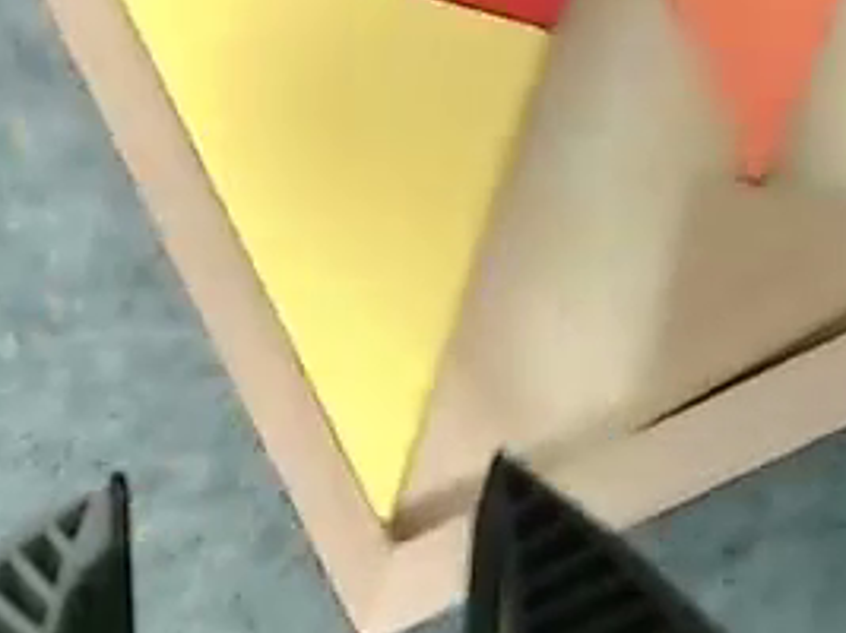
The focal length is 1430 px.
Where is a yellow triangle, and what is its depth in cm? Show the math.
Location: (350, 112)
Endpoints: (230, 214), (540, 61)
Apparent size = sqrt((540 - 230)^2 + (214 - 61)^2) = 346 px
Real size: about 4.6 cm
Distance = focal length * real size / apparent size = 1430 * 4.6 / 346 = 19.0 cm
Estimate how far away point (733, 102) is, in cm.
18.3
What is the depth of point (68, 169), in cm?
20.8
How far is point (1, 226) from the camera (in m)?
0.21
